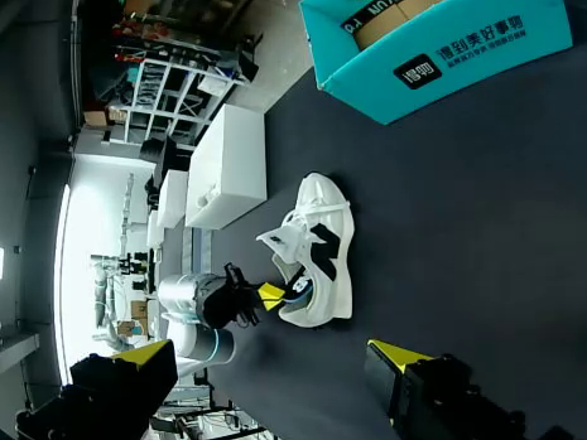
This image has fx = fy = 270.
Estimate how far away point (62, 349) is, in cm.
339.1
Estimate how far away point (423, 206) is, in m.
0.34
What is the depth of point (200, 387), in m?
2.08
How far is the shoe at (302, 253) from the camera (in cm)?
47.6
